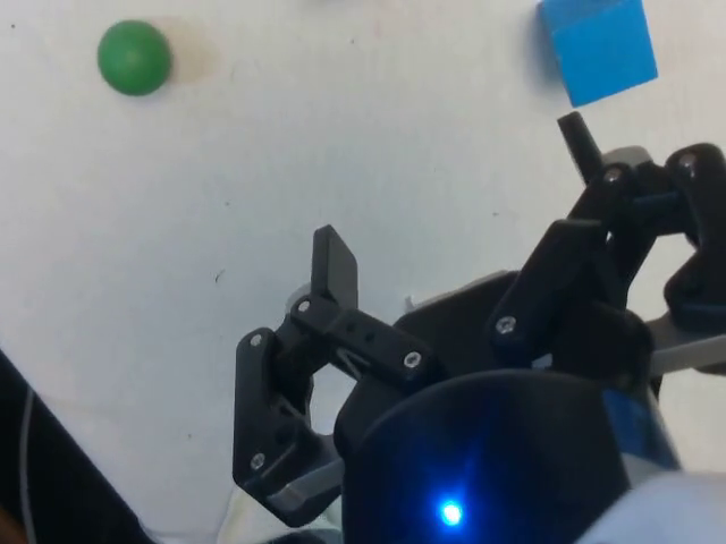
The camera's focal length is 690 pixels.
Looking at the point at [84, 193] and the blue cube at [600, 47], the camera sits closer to the blue cube at [600, 47].
